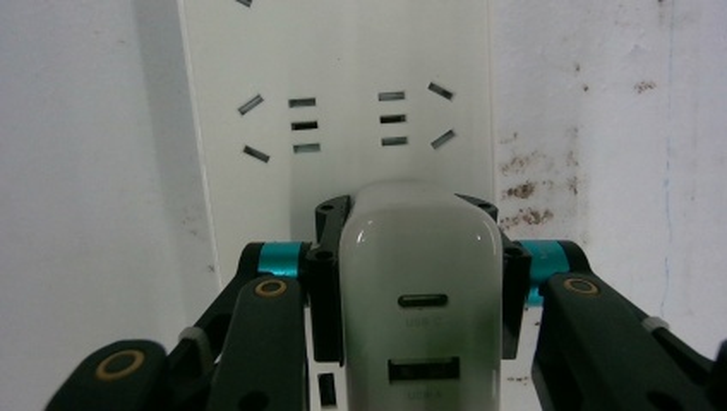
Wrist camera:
Point (x=705, y=65) and the white USB charger at pixel (x=420, y=291) sit about 0.155 metres from each other.
From the look of it, point (x=424, y=158) is 0.110 metres from the camera.
The white USB charger at pixel (x=420, y=291) is at a depth of 0.069 metres.
From where the picture was taken, point (x=324, y=295) is about 0.078 metres away.
From where the picture was taken, point (x=35, y=124) is about 0.128 metres away.
The distance separating point (x=105, y=220) and point (x=424, y=158) is roughly 0.115 metres.
From where the picture was taken, point (x=705, y=65) is about 0.140 metres away.
